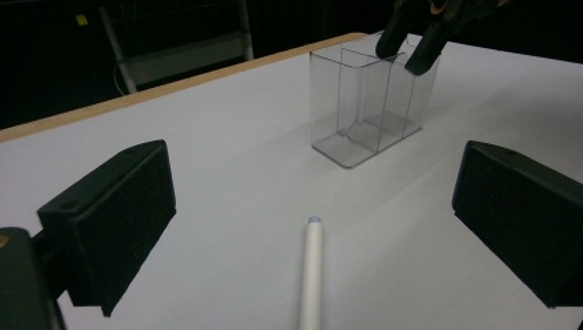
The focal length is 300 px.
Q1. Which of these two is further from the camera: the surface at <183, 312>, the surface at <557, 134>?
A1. the surface at <557, 134>

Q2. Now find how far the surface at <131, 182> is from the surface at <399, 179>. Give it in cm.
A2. 25 centimetres

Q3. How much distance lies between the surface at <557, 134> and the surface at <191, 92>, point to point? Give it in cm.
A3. 48 centimetres

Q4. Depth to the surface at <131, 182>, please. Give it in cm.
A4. 7 centimetres

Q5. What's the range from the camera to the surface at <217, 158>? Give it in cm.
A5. 32 centimetres

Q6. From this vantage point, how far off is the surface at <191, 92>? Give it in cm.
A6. 47 centimetres

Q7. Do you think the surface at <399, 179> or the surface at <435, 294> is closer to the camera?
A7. the surface at <435, 294>

